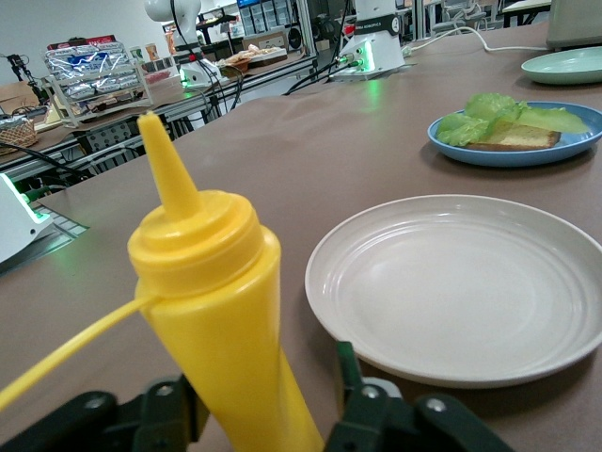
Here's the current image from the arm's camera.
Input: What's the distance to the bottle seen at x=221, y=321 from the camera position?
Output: Somewhere near 102 millimeters.
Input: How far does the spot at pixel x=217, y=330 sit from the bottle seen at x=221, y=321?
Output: Close to 3 millimeters.
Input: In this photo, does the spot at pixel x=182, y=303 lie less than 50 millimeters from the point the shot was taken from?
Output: No
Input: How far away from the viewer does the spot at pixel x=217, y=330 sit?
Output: The depth is 103 millimeters.
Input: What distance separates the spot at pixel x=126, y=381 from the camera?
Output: Approximately 253 millimeters.
